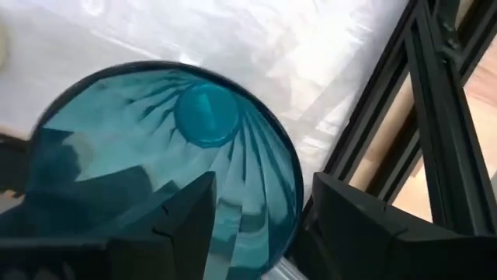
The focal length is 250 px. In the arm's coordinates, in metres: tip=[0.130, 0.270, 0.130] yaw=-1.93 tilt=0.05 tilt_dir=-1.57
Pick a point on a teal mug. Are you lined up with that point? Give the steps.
Teal mug: at (164, 163)
Spot straight below the gripper: (251, 111)
Error right in the image ≈ -0.087 m
Error up in the image ≈ -0.053 m
Image right, in the arm's axes = (cos(yaw), sin(yaw)) = (cos(-1.93), sin(-1.93)) = (-0.352, -0.936)
Image up, in the arm's axes = (-sin(yaw), cos(yaw)) = (0.936, -0.352)
Move = error right × image right + error up × image up = -0.087 × (-0.352, -0.936) + (-0.053) × (0.936, -0.352) = (-0.019, 0.100) m
New position = tip + move = (0.130, 0.270) + (-0.019, 0.100) = (0.111, 0.370) m
Distance to move = √((-0.019)² + 0.100²) = 0.102 m
Lined up (within 0.02 m)? 0.102 ≥ 0.02, so no
